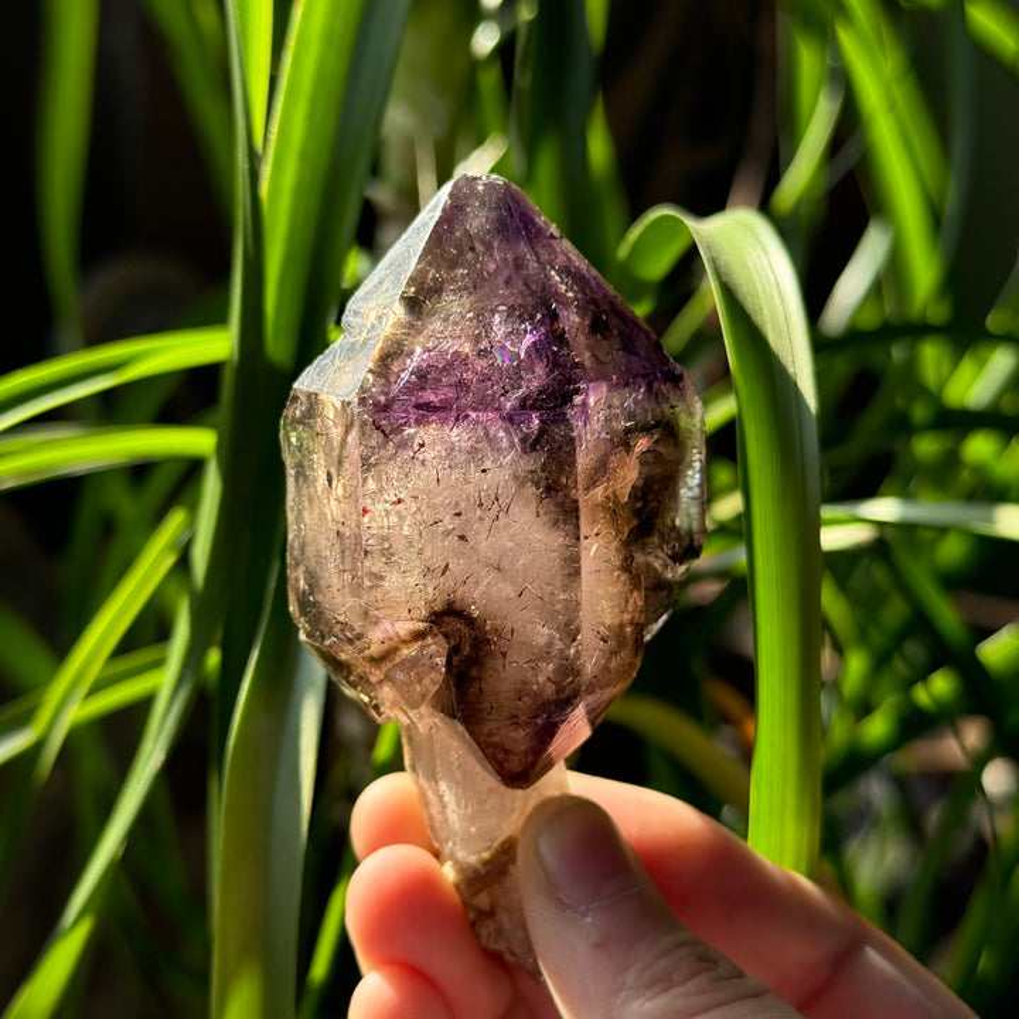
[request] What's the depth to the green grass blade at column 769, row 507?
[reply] 19.5 centimeters
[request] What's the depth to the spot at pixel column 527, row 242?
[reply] 19.7 centimeters
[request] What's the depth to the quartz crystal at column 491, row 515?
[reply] 19.1 centimeters
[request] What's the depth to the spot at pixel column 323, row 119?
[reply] 21.8 centimeters
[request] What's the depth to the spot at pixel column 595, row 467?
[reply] 19.3 centimeters
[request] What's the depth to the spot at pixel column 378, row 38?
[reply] 21.9 centimeters
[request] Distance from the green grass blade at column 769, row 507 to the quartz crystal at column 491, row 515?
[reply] 3.4 centimeters
